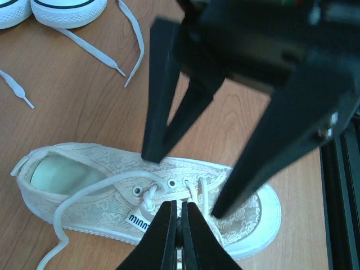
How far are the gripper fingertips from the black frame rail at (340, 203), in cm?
29.3 cm
